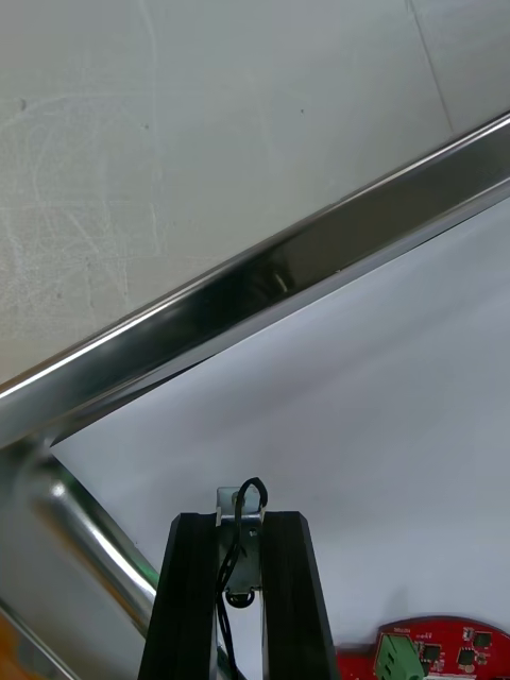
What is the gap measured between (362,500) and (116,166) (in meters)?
0.122

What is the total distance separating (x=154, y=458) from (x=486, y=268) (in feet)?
0.356

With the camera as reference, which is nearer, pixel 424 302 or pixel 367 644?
pixel 424 302

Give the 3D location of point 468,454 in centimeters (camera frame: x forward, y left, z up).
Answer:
(13.0, -7.0, -3.9)

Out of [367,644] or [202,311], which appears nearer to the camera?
[202,311]

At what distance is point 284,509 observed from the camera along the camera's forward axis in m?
0.133

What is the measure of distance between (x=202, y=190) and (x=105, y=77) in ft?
0.110

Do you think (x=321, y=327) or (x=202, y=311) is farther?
(x=321, y=327)

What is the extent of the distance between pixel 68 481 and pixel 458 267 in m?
0.127

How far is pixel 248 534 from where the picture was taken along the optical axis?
101mm

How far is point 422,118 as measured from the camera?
0.335 feet

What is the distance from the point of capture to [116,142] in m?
0.101

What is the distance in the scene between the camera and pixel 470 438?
129 millimetres

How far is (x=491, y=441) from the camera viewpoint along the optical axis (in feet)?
0.425

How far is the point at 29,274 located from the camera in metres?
0.110

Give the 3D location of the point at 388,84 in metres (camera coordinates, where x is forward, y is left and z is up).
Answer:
(0.100, -0.035, 0.059)

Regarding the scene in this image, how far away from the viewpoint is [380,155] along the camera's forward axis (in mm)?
104
